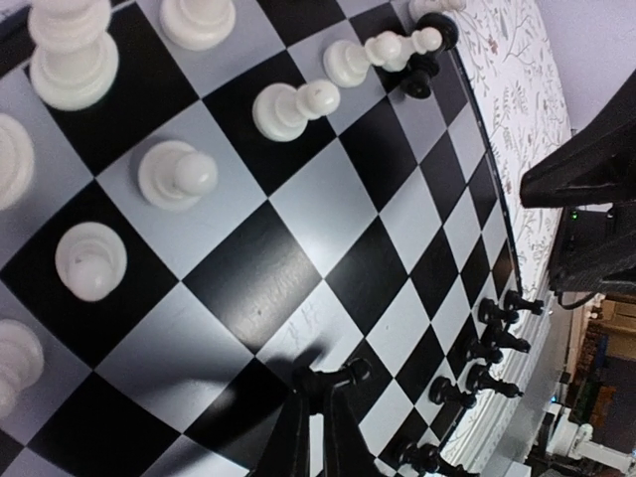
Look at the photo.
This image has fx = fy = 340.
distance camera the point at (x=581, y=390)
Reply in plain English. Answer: In camera coordinates, the point at (x=581, y=390) has a depth of 2.172 metres.
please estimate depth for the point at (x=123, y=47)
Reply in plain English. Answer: From the lens, the point at (x=123, y=47) is about 0.062 metres away.
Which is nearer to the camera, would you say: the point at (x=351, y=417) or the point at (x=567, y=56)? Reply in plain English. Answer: Weighing the point at (x=351, y=417) against the point at (x=567, y=56) for camera distance, the nearer is the point at (x=351, y=417).
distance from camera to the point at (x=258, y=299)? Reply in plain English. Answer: From the viewpoint of this photo, the point at (x=258, y=299) is 0.091 metres away.
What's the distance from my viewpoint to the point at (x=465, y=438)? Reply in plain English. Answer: Seen from the camera, the point at (x=465, y=438) lies at a depth of 0.250 metres.
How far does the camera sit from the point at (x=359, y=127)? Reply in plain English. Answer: The point at (x=359, y=127) sits 0.108 metres from the camera.
